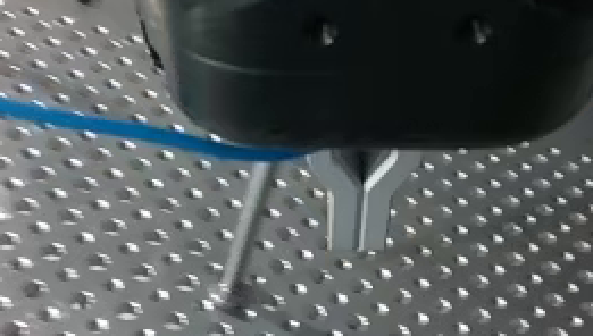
> Tell me if the thin post at (241,232) is farther away than the point at (19,1).
No.
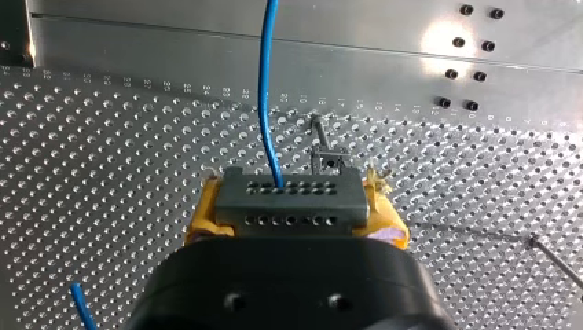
> Tell me if the point at (561,26) is farther away than the point at (576,315).
No.
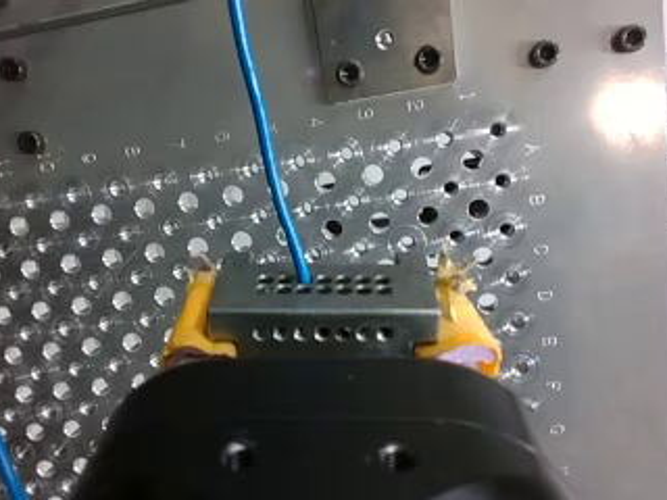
> Tell me if the connector at (319,298) is farther away than the point at (1,65).
No.
